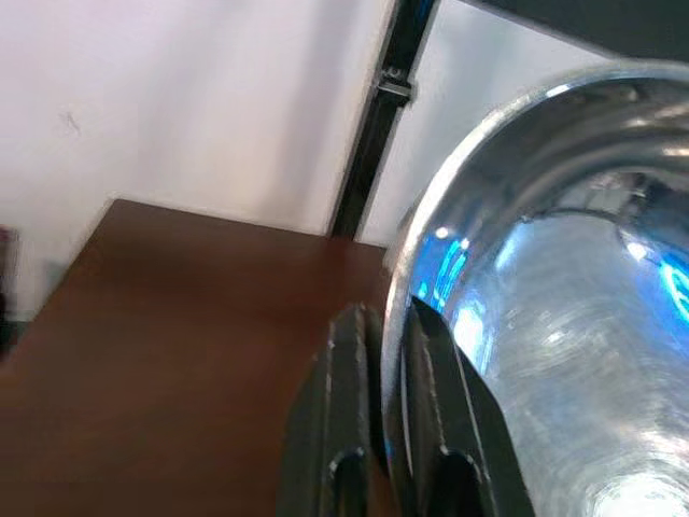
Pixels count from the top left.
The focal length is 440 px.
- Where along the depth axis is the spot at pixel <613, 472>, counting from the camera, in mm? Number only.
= 125
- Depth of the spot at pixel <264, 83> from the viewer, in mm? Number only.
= 757
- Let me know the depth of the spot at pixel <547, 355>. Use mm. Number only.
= 134
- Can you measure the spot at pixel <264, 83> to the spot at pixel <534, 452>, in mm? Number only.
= 754
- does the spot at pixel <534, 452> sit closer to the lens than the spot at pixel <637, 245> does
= Yes
